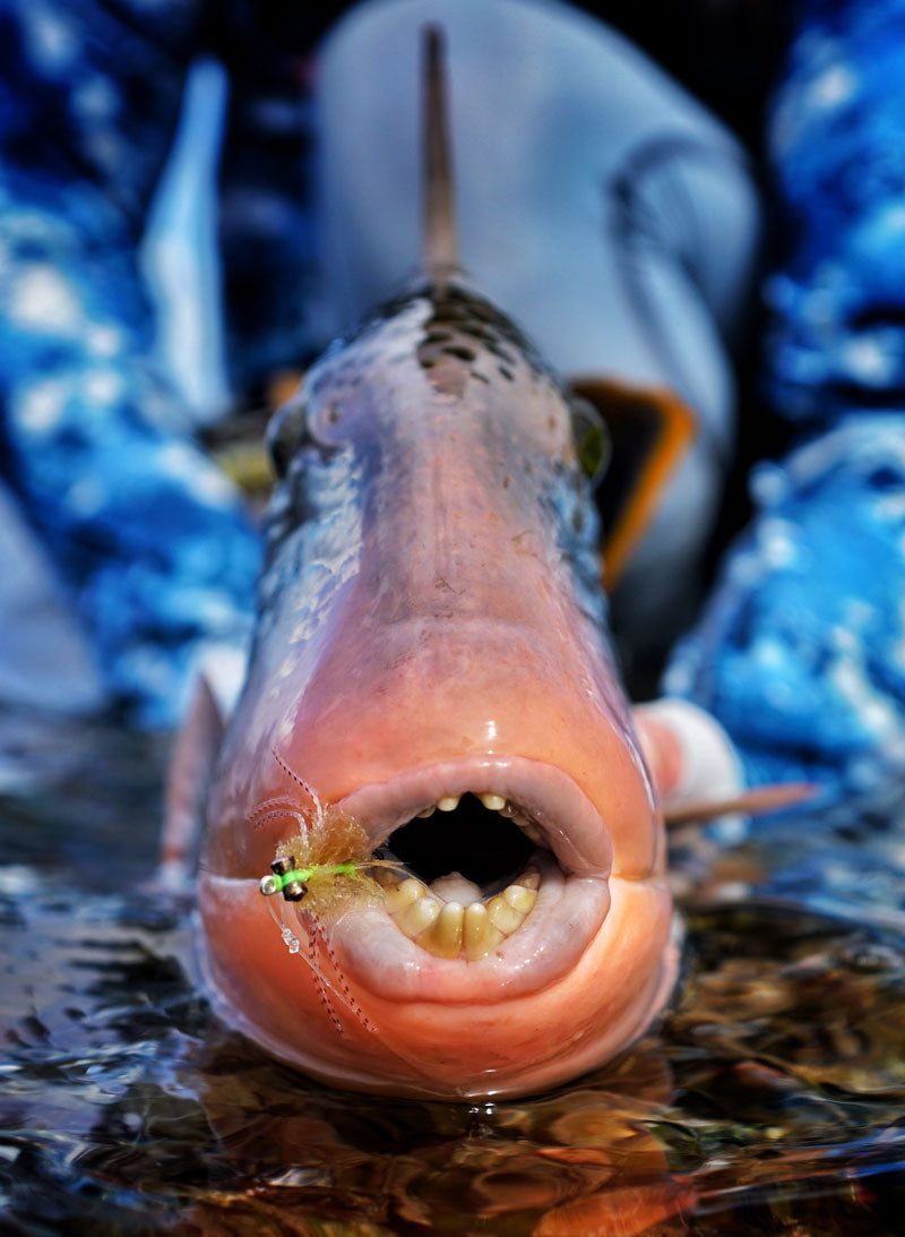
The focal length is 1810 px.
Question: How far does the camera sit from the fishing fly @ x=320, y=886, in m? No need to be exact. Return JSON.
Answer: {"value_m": 0.32}

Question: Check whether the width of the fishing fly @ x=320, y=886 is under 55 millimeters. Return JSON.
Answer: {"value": true}

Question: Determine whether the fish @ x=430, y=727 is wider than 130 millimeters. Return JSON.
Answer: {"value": false}

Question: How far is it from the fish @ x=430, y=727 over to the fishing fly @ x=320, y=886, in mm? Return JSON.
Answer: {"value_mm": 35}

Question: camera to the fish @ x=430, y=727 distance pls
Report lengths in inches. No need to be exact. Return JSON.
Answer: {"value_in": 13}

